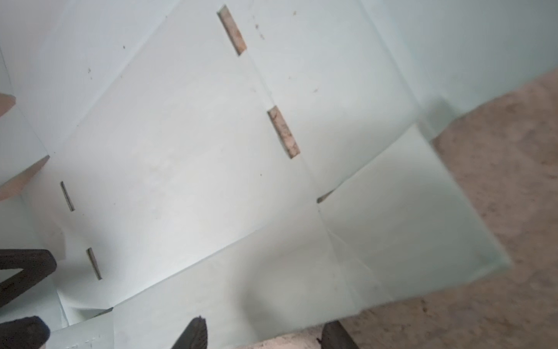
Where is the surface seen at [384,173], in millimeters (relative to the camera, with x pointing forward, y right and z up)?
(89, 34, 0)

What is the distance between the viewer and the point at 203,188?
0.113 meters

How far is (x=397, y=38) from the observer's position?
83 mm

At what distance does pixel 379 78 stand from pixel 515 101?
36 millimetres

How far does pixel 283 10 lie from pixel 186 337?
0.108 meters

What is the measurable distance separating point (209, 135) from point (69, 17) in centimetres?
10.6

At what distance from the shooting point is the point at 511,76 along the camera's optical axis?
79mm

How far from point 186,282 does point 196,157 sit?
57 millimetres

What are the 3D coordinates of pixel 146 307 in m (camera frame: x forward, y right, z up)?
(0.132, -0.072, -0.067)

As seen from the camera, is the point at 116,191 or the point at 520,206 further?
the point at 116,191

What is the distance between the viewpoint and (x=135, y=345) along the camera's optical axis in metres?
0.134

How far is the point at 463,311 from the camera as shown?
0.088m

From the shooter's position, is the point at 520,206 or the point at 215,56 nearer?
the point at 520,206

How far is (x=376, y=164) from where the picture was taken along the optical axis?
89 millimetres

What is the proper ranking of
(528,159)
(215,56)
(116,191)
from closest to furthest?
1. (528,159)
2. (215,56)
3. (116,191)

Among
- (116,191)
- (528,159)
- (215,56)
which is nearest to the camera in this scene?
(528,159)

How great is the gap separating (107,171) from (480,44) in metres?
0.165

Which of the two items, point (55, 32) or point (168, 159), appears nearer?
point (168, 159)

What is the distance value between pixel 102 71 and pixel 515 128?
0.560 feet

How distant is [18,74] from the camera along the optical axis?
0.528 feet

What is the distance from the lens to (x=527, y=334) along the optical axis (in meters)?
0.083

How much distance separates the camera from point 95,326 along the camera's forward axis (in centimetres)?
14.7

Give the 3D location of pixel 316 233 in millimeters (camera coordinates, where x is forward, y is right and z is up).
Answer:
(98, 14, -21)
